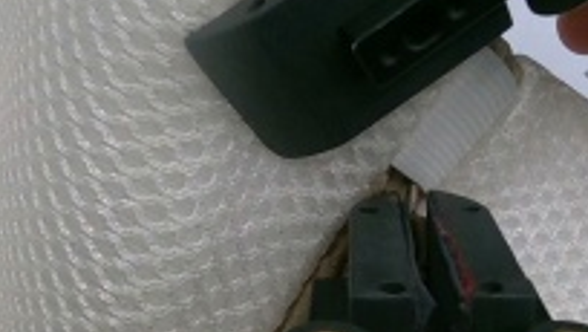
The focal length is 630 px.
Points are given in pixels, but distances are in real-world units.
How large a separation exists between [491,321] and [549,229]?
0.07 metres

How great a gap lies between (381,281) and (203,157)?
0.179ft

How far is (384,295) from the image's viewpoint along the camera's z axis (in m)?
0.07

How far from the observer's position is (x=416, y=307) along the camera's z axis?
76mm

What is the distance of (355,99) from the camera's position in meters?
0.10

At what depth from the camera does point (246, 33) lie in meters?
0.09

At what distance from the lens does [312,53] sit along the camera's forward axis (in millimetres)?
92

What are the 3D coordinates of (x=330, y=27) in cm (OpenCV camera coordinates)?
(0.5, -2.0, 9.0)

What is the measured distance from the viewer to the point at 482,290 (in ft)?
0.25

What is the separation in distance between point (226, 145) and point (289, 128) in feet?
0.09

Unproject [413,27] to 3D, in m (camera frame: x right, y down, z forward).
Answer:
(0.017, -0.019, 0.089)

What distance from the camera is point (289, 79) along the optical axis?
0.304 ft

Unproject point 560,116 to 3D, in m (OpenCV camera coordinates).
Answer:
(0.060, -0.011, 0.137)

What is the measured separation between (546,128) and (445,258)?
65mm

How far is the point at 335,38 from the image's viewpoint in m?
0.09

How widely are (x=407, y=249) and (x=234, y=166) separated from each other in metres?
0.04

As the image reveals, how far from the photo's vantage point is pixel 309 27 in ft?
0.30

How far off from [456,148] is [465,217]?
0.113ft
